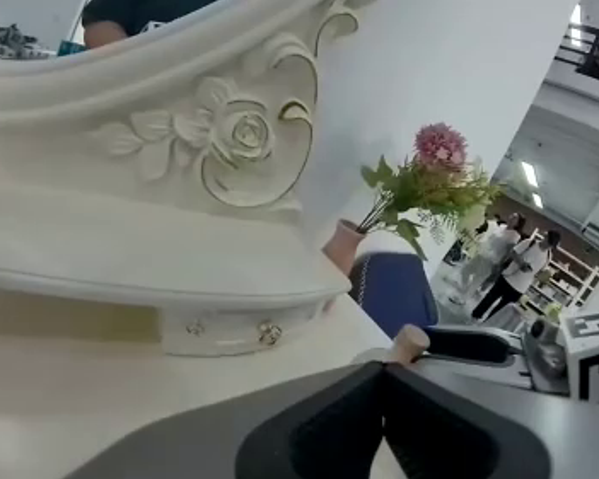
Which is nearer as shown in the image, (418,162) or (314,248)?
(418,162)

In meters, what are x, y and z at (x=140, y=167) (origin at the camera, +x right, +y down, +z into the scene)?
(-0.154, -0.067, 0.239)

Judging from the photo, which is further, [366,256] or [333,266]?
[366,256]

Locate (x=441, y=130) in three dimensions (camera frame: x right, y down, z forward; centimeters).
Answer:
(15.2, -12.5, 24.3)

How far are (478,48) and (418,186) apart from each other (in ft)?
1.271

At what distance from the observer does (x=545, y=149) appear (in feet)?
8.061

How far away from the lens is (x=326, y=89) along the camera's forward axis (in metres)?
0.304

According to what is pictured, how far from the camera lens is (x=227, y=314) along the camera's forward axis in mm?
221

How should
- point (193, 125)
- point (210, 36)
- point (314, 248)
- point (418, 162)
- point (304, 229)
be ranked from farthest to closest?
point (304, 229), point (314, 248), point (418, 162), point (193, 125), point (210, 36)

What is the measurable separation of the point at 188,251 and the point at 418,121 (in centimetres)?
41.8

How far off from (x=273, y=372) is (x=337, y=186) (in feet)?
0.916

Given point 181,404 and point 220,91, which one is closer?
point 181,404

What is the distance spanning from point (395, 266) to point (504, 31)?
24.38 inches

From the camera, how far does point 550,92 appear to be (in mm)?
1666

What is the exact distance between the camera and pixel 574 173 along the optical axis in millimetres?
2250

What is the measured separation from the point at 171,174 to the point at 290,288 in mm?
163

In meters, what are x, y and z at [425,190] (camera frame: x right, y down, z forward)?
(0.146, -0.060, 0.275)

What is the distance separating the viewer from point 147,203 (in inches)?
10.23

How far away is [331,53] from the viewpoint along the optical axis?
0.279 meters

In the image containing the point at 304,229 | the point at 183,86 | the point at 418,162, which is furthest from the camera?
the point at 304,229

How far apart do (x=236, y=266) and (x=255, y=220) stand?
0.103 meters

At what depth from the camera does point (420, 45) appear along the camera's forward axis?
12.27 inches

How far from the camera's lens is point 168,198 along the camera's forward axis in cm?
26.7
